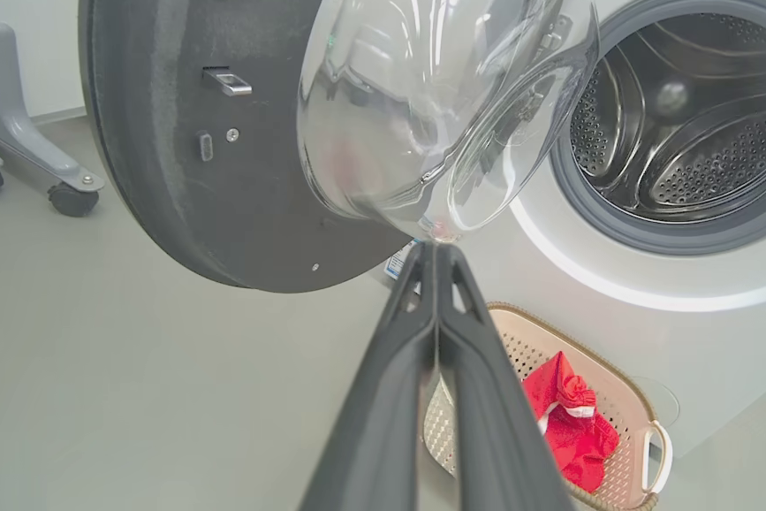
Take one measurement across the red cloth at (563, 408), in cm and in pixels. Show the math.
Actual size: about 16.9 cm
Edges: (540, 366), (603, 477)
Size in the image = sqrt((603 - 540)^2 + (477 - 366)^2) = 128 px
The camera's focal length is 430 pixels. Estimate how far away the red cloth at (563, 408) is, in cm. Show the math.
Depth = focal length * actual size / size in the image = 430 * 16.9 / 128 = 56.8 cm
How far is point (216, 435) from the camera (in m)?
0.49
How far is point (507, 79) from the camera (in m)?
0.28
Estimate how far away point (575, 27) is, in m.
0.32
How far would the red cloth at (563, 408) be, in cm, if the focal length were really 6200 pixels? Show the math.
Depth = focal length * actual size / size in the image = 6200 * 16.9 / 128 = 818.6 cm
